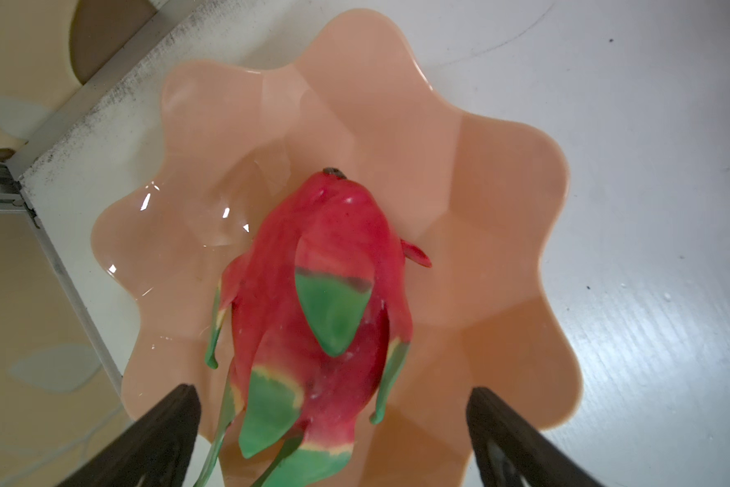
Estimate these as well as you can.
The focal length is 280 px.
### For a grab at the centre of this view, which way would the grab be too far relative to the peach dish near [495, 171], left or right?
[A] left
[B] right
A

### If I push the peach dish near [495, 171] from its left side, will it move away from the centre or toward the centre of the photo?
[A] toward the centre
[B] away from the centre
B

